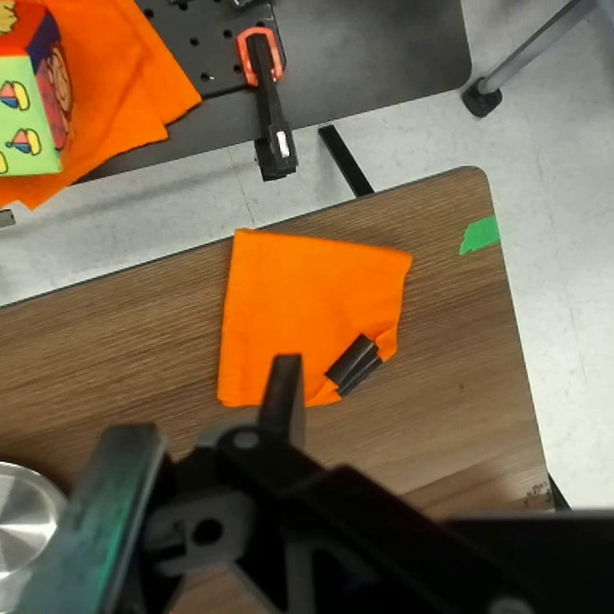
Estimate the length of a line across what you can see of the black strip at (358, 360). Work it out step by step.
Actual span ≈ 5.1 cm
Edges: (335, 384), (375, 344)
Span in the image = √((375 - 335)² + (384 - 344)²) = 57 px
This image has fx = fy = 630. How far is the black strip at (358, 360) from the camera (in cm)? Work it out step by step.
Distance = focal length · actual span / span in the image = 630 · 5.1 / 57 = 56.4 cm
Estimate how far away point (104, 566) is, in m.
0.083
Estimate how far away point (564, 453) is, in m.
1.496
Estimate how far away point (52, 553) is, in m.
0.086
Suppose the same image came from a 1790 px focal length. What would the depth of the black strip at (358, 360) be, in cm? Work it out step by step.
Distance = focal length · actual span / span in the image = 1790 · 5.1 / 57 = 160.2 cm
